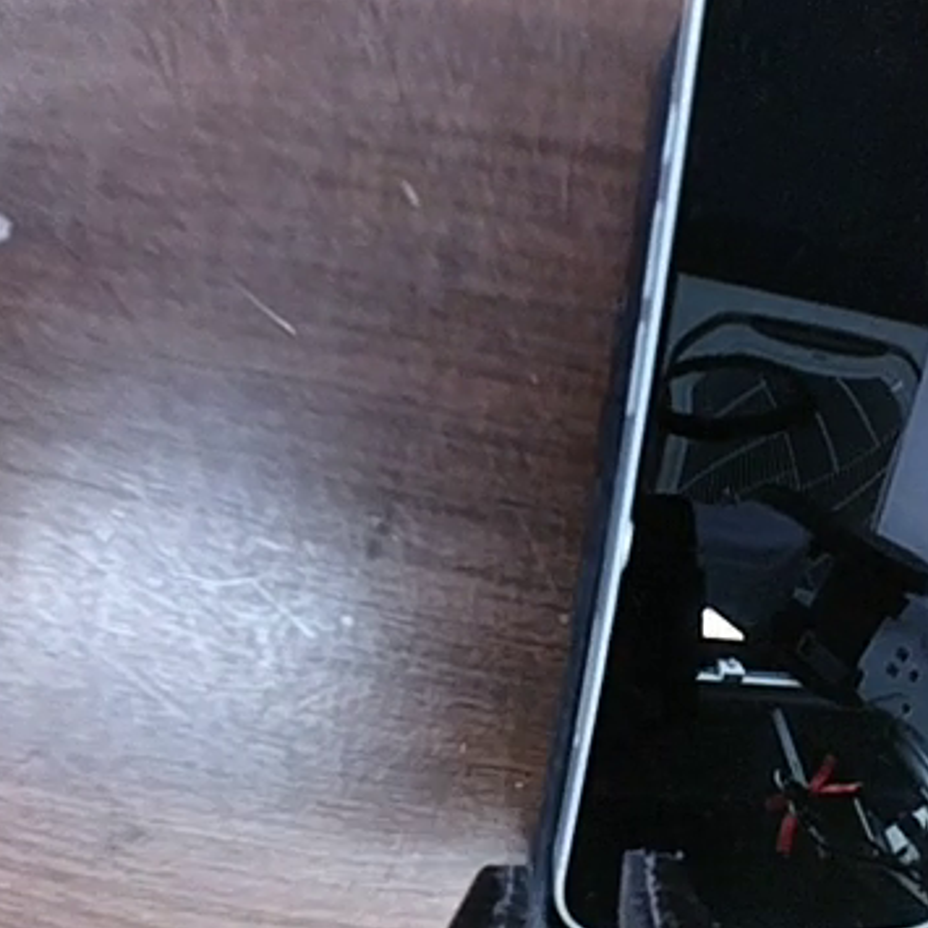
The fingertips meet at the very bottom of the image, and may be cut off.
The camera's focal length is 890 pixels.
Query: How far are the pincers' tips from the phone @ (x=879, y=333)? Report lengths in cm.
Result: 8.4 centimetres from the fingertips.
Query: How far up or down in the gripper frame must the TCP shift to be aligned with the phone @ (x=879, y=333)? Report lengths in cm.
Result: The gripper should go 5.2 centimetres up.
